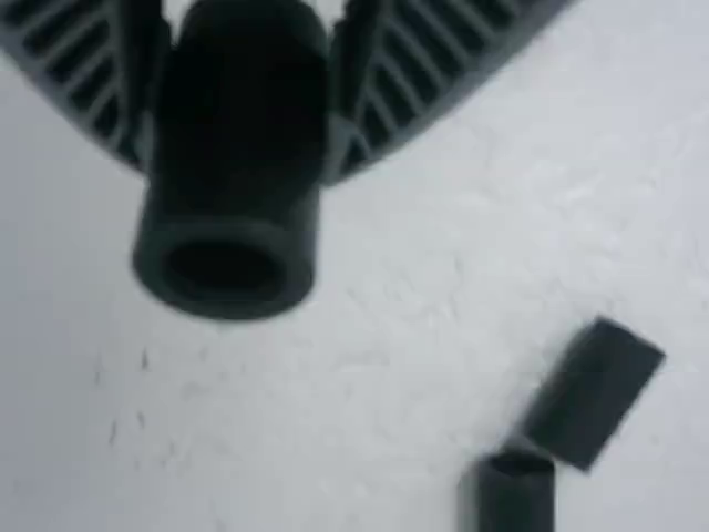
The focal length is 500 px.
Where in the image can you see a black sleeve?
[227,233]

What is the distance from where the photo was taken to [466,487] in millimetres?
203
